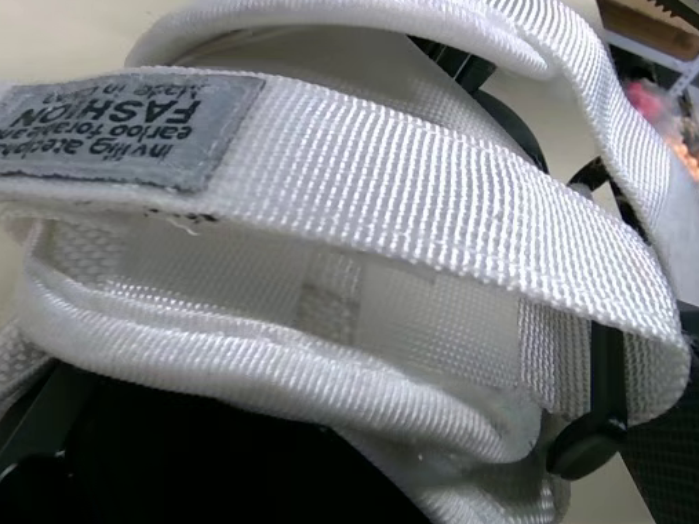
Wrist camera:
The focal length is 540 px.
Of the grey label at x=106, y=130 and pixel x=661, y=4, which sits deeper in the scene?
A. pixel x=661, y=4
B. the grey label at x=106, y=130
A
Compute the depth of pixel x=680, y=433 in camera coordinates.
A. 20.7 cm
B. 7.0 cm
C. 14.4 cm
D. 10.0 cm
B
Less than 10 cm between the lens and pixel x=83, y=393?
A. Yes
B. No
A
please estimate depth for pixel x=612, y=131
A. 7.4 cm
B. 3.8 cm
A
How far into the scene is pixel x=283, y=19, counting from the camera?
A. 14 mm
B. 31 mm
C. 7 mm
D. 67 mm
D
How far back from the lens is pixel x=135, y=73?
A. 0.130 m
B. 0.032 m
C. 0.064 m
C
